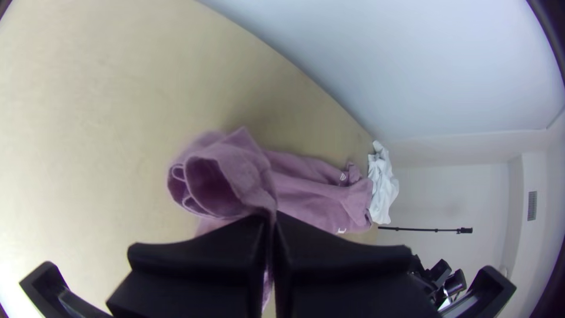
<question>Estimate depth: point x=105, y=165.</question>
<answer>It's roughly 137mm from the lens.</answer>
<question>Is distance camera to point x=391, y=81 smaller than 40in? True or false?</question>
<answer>True.</answer>
